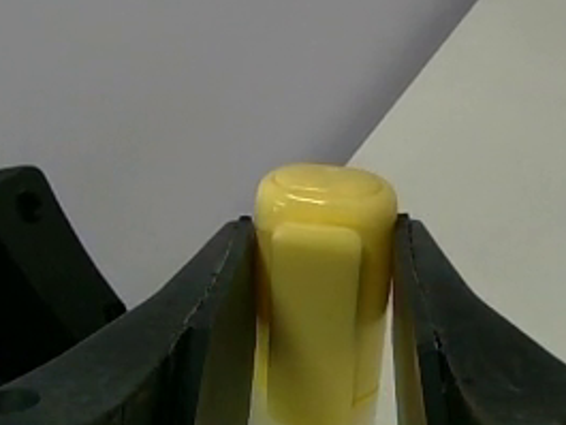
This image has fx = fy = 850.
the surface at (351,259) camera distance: 135 mm.
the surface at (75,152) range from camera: 584 mm.
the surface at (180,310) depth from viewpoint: 106 mm.
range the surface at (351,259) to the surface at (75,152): 476 mm.
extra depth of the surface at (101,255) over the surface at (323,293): 490 mm.
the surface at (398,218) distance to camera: 144 mm.
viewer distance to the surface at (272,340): 146 mm.
